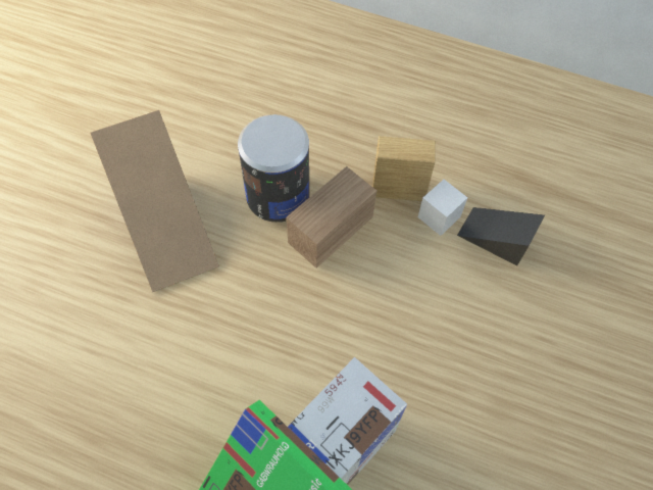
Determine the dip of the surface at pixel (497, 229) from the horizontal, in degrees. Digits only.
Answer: 33
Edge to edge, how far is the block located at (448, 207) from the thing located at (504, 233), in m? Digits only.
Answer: 0.007
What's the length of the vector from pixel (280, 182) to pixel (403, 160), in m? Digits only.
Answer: 0.136
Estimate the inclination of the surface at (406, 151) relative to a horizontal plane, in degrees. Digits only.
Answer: 0
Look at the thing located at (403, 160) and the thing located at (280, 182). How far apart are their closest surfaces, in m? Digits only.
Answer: 0.073
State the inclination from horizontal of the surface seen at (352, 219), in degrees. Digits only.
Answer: 89
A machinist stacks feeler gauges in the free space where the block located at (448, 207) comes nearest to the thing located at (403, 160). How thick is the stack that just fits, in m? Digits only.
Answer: 0.008
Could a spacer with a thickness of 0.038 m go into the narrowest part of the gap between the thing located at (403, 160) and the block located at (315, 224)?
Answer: No
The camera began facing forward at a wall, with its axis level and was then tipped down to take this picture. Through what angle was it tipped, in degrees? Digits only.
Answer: 62
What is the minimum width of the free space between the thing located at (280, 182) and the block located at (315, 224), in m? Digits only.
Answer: 0.015
